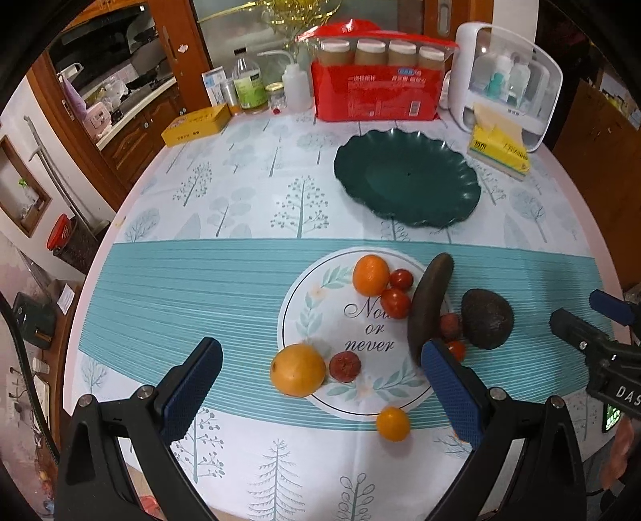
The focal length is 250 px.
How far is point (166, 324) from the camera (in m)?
0.28
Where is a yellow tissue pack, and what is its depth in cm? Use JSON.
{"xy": [497, 143], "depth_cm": 33.2}
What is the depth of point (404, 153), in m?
0.39
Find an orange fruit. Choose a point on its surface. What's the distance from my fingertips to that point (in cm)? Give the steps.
Where the fingertips would meet: at (318, 335), depth ≈ 13.1 cm
Orange fruit: at (370, 277), depth ≈ 24.8 cm
Ahead = object depth − fingertip depth = 24.8 − 13.1 = 11.7 cm
Right of the fingertips ≈ 5.3 cm
Down from the fingertips ≈ -2.9 cm
Straight-line distance = √(ahead² + right² + down²) = √(11.7² + 5.3² + (-2.9)²) = 13.2 cm
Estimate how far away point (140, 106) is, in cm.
96.5
